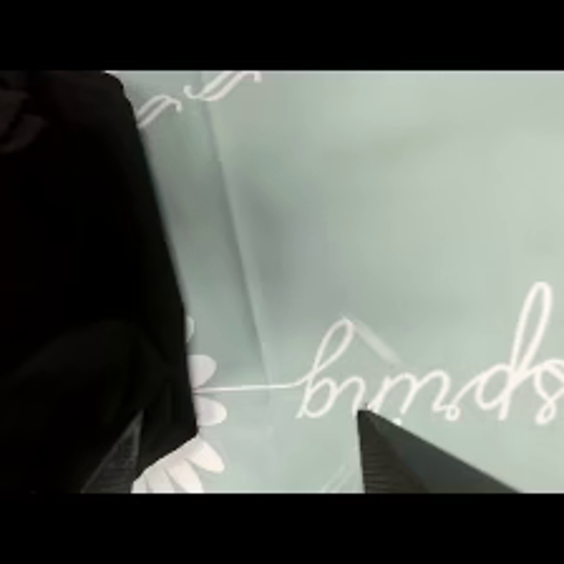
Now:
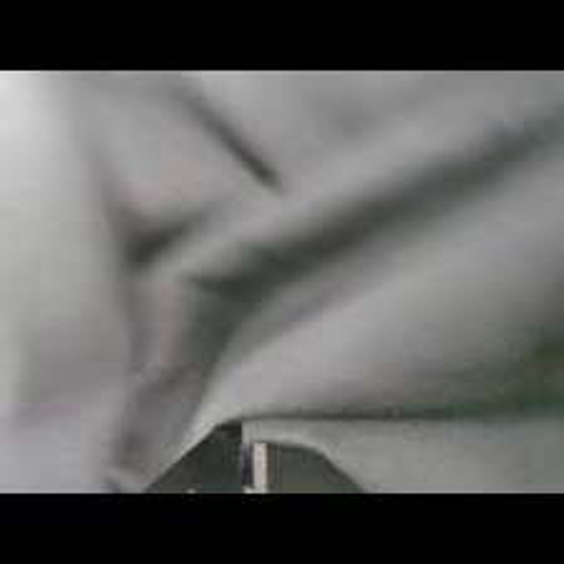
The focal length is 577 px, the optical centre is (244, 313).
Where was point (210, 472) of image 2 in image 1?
on the gripper
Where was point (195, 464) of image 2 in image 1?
on the gripper
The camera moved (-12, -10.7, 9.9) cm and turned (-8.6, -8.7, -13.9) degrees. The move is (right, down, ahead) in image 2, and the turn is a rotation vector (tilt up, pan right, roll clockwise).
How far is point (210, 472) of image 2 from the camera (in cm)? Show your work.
Same point in image 1: it moves with the camera, so can't triangulate
Depth ≈ 14.1 cm
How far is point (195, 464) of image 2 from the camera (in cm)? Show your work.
Same point in image 1: it moves with the camera, so can't triangulate
Depth ≈ 14.5 cm
